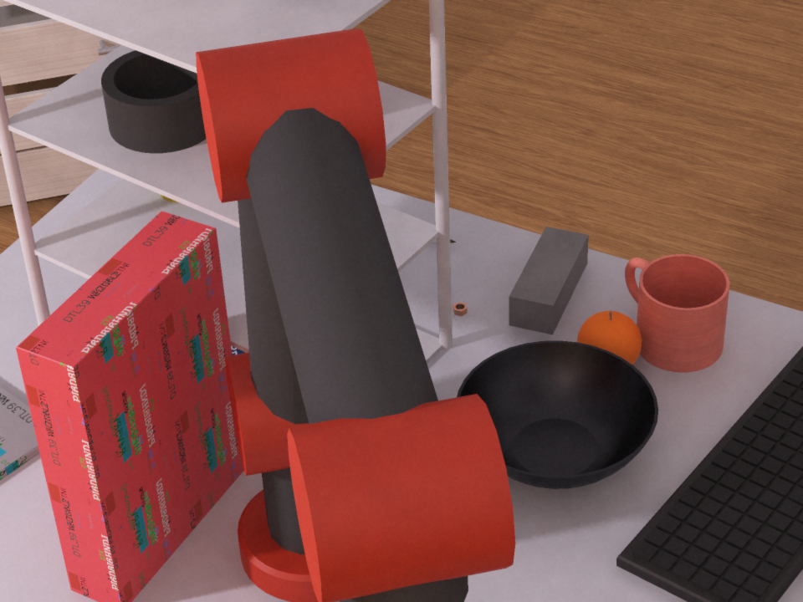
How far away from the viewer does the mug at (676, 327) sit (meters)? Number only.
1.68
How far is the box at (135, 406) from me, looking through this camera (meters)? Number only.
1.43
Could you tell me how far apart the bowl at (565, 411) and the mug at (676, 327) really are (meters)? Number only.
0.13
